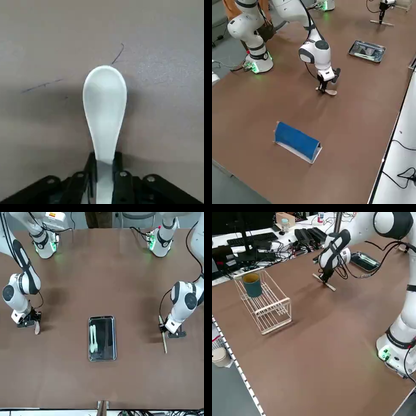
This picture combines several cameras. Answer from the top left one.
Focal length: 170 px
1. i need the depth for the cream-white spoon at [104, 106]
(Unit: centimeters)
13.8cm
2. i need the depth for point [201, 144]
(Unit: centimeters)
14.4cm
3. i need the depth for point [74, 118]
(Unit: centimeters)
15.3cm
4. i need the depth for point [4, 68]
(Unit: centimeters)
15.6cm
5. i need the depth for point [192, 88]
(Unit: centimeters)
14.0cm
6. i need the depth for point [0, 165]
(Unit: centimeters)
16.5cm
